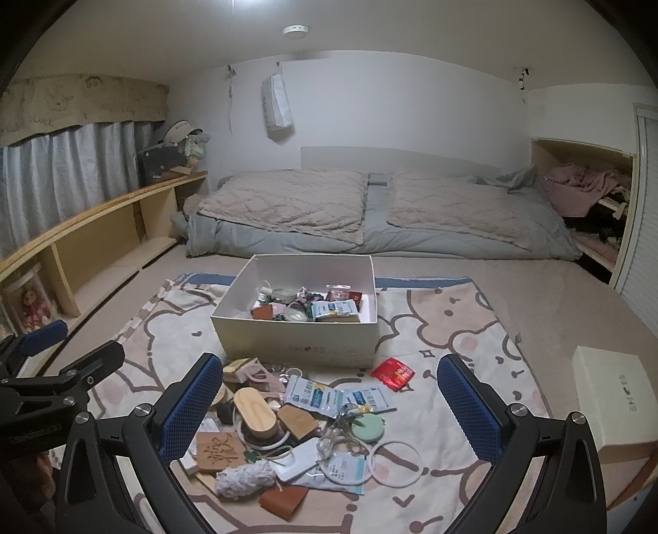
Question: The carved wooden plaque at [218, 450] vs the red packet at [393, 372], which is nearer the lens?
A: the carved wooden plaque
B: the red packet
Answer: A

Question: The oval wooden box at [255, 411] vs the open white box at [296, 341], which is nearer the lens?
A: the oval wooden box
B: the open white box
Answer: A

Question: The point at [501, 156] vs the point at [316, 400], which is nearer the lens?
A: the point at [316, 400]
B: the point at [501, 156]
Answer: A

Question: The point at [238, 324] vs the mint round disc at [368, 427], which is nearer the lens?
A: the mint round disc at [368, 427]
B: the point at [238, 324]
Answer: A

Question: The point at [282, 202] vs the point at [184, 339], which is nearer the lens?
A: the point at [282, 202]
B: the point at [184, 339]
Answer: B

Question: The point at [395, 256] vs the point at [512, 320], which is nearer the lens?
A: the point at [395, 256]
B: the point at [512, 320]
Answer: B

Question: distance from the point at [501, 156] to the red packet at [393, 372]?
A: 57.0 in
B: 31.8 in
Answer: A

